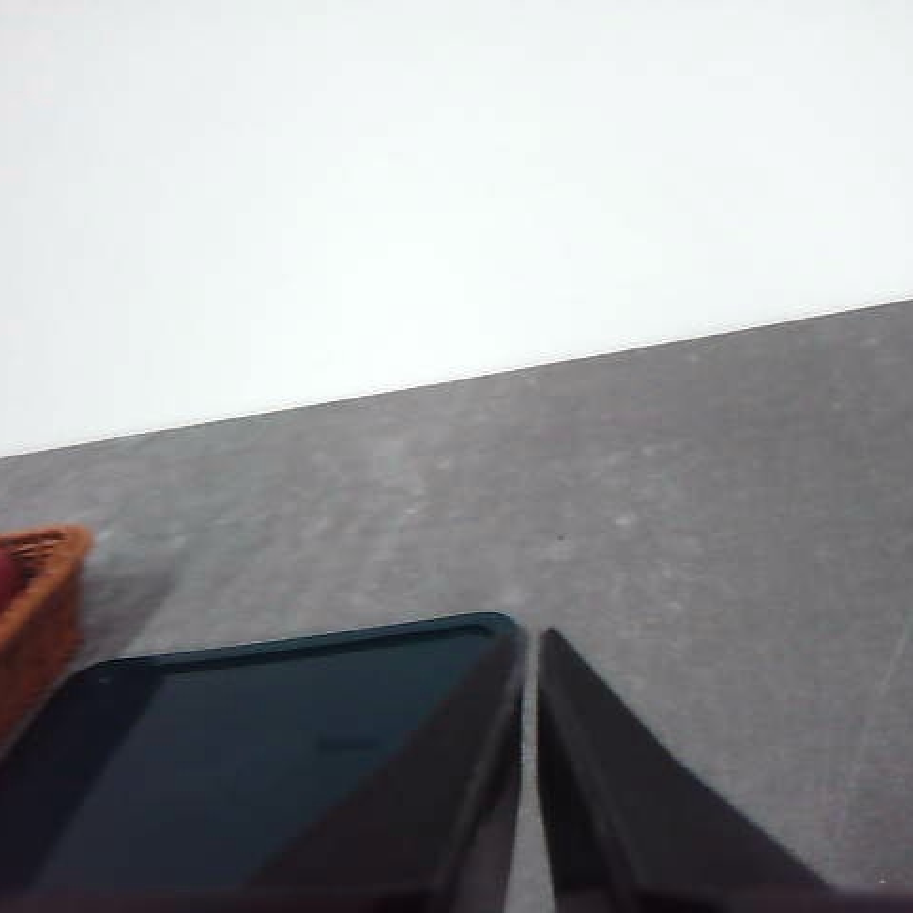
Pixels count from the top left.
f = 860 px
In 3D, how far are the fingertips from the dark plate at pixel (223, 761)? Reply in plain English. Measured from the fingertips, the dark plate at pixel (223, 761) is 33.7 centimeters away.
